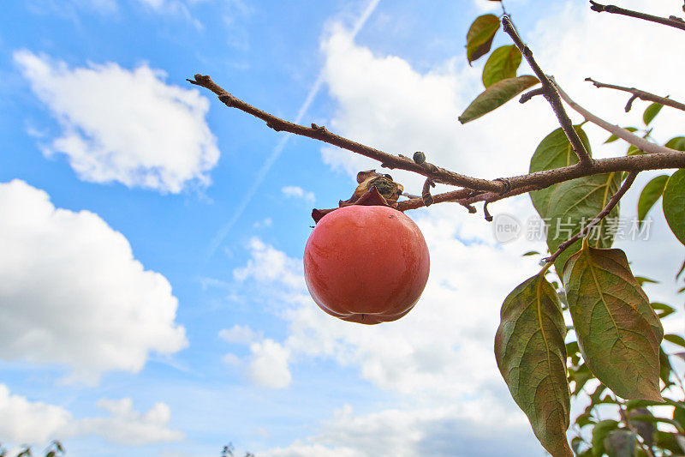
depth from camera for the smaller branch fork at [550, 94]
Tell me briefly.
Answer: Along the camera's viewing axis, the smaller branch fork at [550, 94] is 13.1 in out.
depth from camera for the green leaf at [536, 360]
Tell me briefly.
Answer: Along the camera's viewing axis, the green leaf at [536, 360] is 15.1 in out.
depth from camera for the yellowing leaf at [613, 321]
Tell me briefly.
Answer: Along the camera's viewing axis, the yellowing leaf at [613, 321] is 14.9 in out.
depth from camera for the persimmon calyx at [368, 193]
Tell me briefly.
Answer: Along the camera's viewing axis, the persimmon calyx at [368, 193] is 15.3 in out.
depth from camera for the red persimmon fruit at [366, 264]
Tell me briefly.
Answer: Along the camera's viewing axis, the red persimmon fruit at [366, 264] is 13.8 in out.
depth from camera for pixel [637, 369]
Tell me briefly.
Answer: Along the camera's viewing axis, pixel [637, 369] is 14.3 in out.
